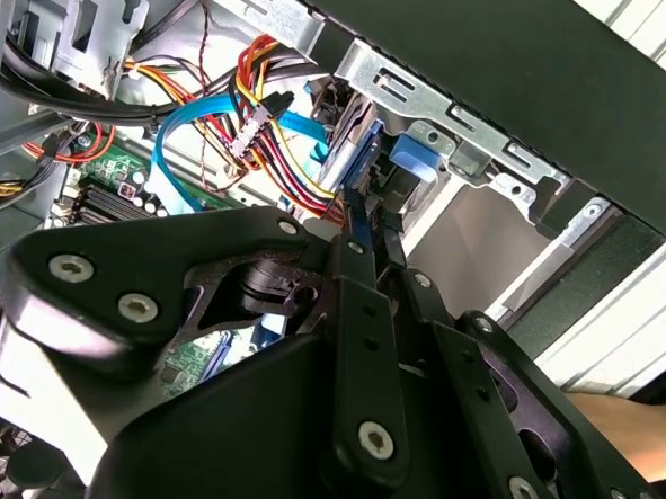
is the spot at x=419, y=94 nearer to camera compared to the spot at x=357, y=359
No
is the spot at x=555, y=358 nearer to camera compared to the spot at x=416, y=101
No
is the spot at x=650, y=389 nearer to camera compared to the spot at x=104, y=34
No
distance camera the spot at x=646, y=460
37.1 cm
